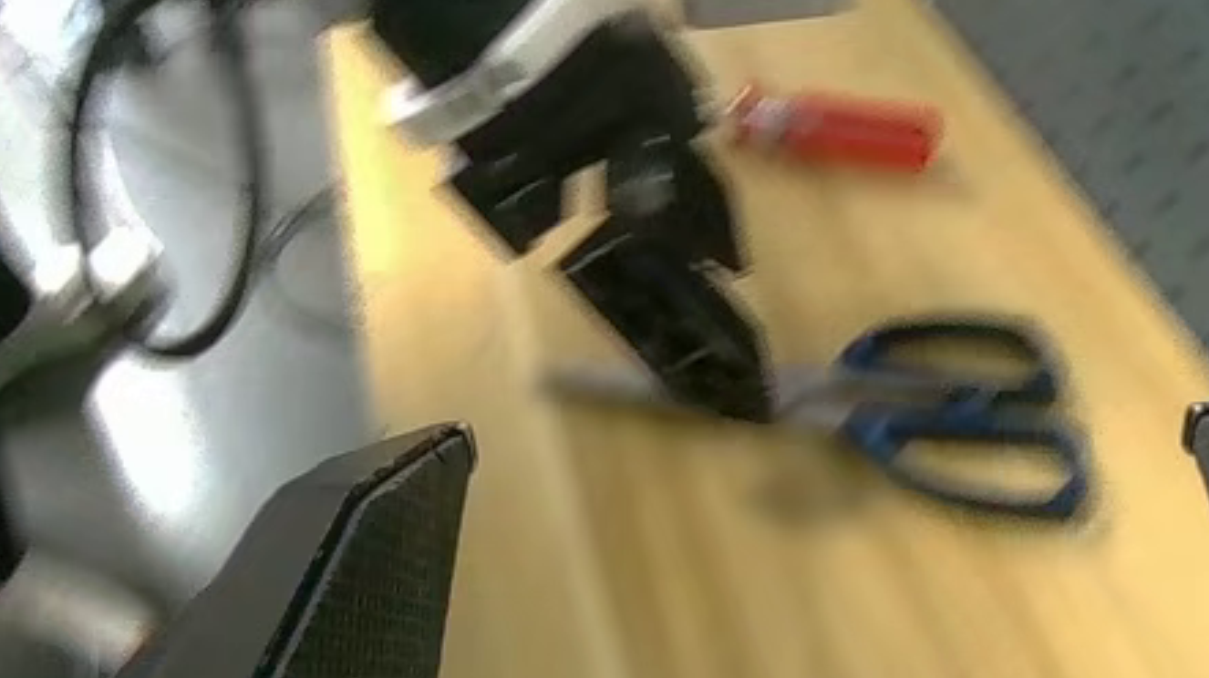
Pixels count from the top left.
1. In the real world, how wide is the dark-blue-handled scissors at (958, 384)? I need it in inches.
3.7 in
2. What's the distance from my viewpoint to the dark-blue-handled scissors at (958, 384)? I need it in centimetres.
35.6 cm
